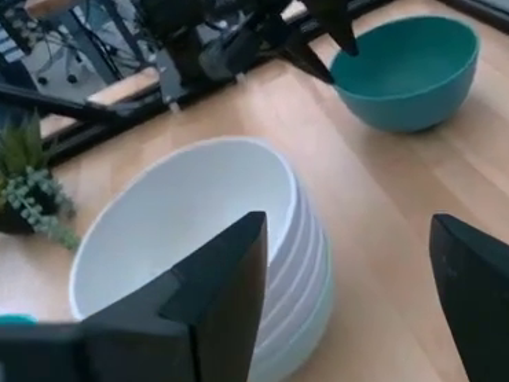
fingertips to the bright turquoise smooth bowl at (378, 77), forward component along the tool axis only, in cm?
approximately 41.9 centimetres
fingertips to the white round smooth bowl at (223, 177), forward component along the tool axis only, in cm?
approximately 20.1 centimetres
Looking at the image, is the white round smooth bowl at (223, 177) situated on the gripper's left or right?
left
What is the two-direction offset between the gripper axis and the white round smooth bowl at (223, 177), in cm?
left: 7.6 centimetres and down: 6.8 centimetres
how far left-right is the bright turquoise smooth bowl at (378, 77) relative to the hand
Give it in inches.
right: 2.6 inches
